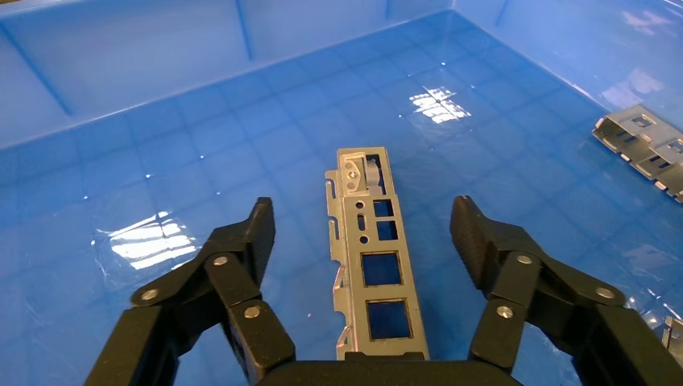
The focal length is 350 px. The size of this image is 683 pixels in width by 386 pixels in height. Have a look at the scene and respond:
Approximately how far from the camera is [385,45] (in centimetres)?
29.2

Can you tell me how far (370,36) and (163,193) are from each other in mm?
211

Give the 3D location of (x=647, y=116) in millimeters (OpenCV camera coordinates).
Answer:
(186, -50, 212)

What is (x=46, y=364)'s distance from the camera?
0.498ft

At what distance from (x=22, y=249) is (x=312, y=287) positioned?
0.156 meters

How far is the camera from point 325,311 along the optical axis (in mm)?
164

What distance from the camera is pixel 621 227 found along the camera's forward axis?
7.36 inches

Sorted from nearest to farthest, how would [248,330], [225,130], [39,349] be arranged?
[248,330], [39,349], [225,130]

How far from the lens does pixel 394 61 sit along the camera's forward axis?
0.912 feet

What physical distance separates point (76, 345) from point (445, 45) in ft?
1.029

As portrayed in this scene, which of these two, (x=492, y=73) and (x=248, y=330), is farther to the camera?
(x=492, y=73)

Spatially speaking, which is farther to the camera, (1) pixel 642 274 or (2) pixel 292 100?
(2) pixel 292 100

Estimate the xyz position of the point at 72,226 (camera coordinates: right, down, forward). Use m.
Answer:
(-0.149, 0.016, 0.192)

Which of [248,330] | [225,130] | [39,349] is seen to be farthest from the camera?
[225,130]

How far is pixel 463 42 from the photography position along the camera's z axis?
295 millimetres

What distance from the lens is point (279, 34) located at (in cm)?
26.4

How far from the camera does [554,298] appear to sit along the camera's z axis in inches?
4.06

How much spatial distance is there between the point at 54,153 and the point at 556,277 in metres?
0.282

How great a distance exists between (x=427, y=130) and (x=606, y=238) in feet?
0.384

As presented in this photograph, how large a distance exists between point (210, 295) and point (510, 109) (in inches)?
8.94

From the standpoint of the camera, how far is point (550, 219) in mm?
191

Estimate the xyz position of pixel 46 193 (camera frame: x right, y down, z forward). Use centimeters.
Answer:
(-17.5, -0.2, 20.6)

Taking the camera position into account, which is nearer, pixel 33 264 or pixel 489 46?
pixel 33 264
